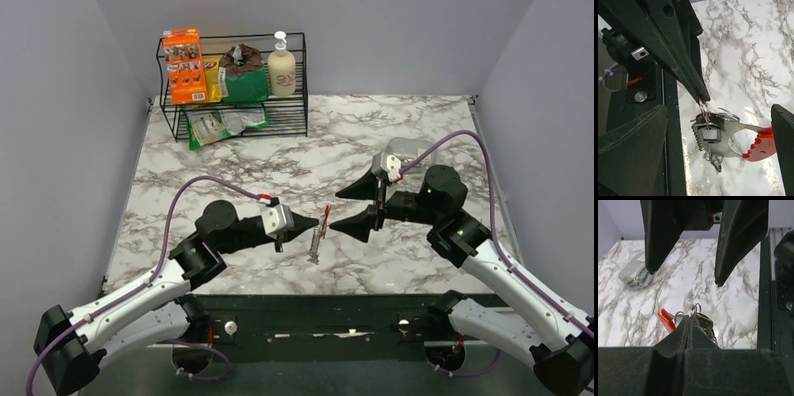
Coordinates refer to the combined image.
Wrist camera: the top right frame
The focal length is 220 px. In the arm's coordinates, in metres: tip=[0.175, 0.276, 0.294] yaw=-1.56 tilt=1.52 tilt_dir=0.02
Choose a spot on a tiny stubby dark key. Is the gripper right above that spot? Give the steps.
Tiny stubby dark key: pixel (709, 135)
Going straight down, the gripper lands at: (736, 191)
Gap right in the image ≈ -0.014 m
Gap up in the image ≈ 0.006 m
Image right, in the arm's axes = (cos(yaw), sin(yaw)) = (cos(-1.56), sin(-1.56)) = (0.011, -1.000)
Image up, in the arm's axes = (-sin(yaw), cos(yaw)) = (1.000, 0.011)
Move = gap right × image right + gap up × image up = -0.014 × (0.011, -1.000) + 0.006 × (1.000, 0.011) = (0.006, 0.014) m
New position = tip + move = (0.175, 0.276) + (0.006, 0.014) = (0.181, 0.290) m
Distance to move = √(0.006² + 0.014²) = 0.015 m
Lined up (within 0.02 m)? 0.015 < 0.02, so yes
